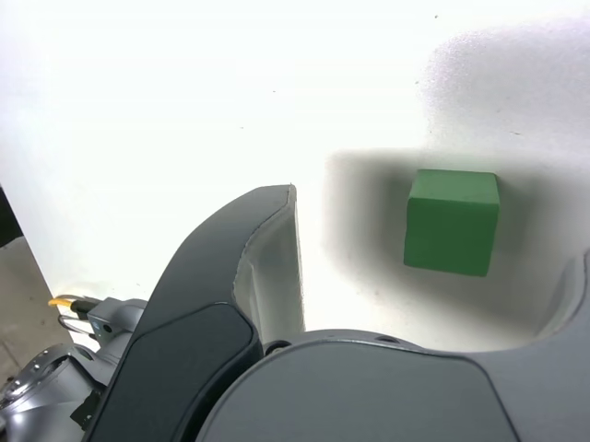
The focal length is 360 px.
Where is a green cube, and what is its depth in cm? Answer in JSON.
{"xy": [452, 222], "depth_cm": 16.8}
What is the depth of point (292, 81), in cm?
20.5
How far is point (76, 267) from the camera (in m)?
0.391
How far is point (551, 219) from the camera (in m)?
0.186
